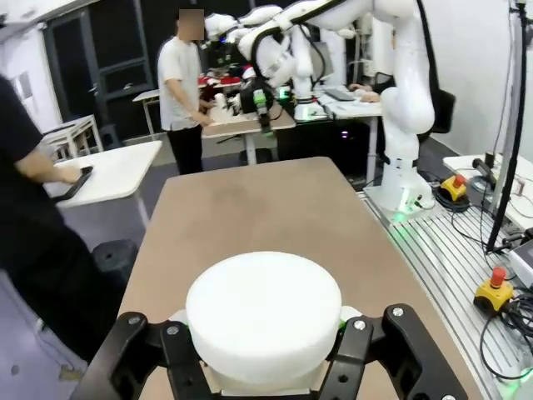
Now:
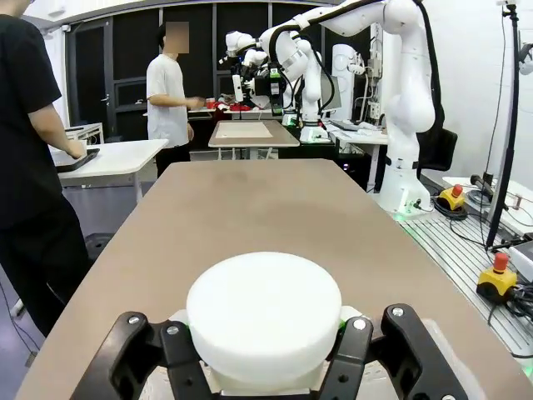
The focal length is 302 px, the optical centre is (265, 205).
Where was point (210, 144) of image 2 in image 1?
[205, 135]
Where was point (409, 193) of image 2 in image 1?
[409, 191]
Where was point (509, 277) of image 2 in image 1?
[504, 293]
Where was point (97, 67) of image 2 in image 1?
[80, 58]
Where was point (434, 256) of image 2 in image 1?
[433, 260]
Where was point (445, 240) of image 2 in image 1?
[445, 239]
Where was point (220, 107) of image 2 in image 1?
[210, 82]
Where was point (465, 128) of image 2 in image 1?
[466, 85]
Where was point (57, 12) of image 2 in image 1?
[31, 12]
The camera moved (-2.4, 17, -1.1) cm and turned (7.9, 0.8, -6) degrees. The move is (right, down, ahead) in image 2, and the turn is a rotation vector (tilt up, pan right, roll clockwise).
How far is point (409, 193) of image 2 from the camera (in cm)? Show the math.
In image 1: (409, 191)
Lens distortion: too large to triangulate
Estimated depth ≈ 93.0 cm
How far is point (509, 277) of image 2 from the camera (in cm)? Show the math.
In image 1: (504, 293)
Lens distortion: too large to triangulate
Estimated depth ≈ 50.5 cm
